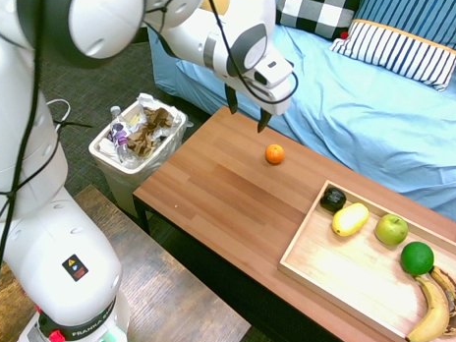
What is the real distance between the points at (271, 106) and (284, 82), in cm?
5.8
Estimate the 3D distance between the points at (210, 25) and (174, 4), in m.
0.222
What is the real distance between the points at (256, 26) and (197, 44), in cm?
10.6
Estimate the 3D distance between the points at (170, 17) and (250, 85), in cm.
38.7
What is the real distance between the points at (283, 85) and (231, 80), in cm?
13.6
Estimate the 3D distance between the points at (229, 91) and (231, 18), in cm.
27.8
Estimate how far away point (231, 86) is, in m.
0.891
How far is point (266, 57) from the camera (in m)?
0.755
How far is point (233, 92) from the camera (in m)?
0.903
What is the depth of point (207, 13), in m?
0.685
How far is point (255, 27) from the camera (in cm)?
65.9
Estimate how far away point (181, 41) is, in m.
0.683
